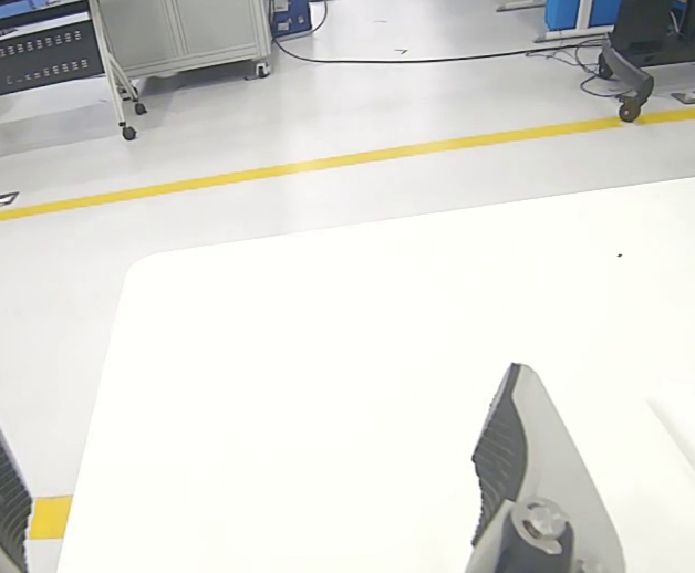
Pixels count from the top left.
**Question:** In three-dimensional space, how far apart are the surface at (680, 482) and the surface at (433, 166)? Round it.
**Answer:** 1.9 m.

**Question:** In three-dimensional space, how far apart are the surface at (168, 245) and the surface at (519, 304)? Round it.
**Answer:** 1.6 m.

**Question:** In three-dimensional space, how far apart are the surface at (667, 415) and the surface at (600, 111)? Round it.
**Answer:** 2.3 m.

